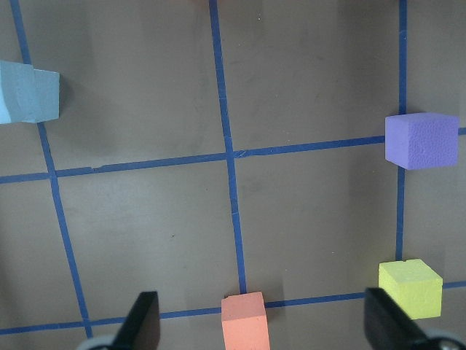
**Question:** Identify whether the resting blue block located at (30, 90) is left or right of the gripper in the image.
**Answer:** left

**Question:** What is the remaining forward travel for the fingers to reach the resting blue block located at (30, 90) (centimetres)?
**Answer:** 23.1 cm

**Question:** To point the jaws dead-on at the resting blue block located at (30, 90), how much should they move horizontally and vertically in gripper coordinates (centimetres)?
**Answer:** 24.3 cm left / 13.2 cm up

